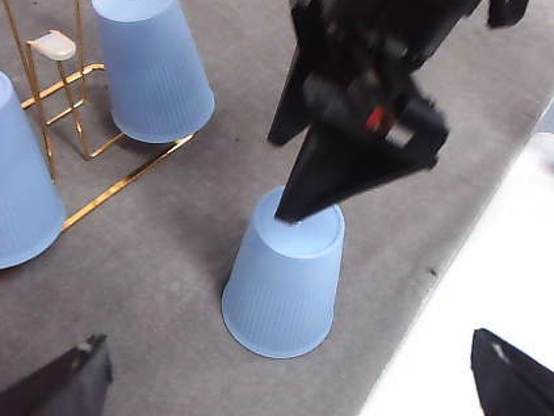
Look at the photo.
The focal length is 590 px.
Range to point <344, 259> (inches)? 18.8 inches
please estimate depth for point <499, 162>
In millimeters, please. 571 millimeters
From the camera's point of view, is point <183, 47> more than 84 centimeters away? Nope
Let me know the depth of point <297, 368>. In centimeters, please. 41.6 centimeters
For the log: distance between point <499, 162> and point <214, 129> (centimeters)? 27.4 centimeters
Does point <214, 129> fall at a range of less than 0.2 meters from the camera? Nope
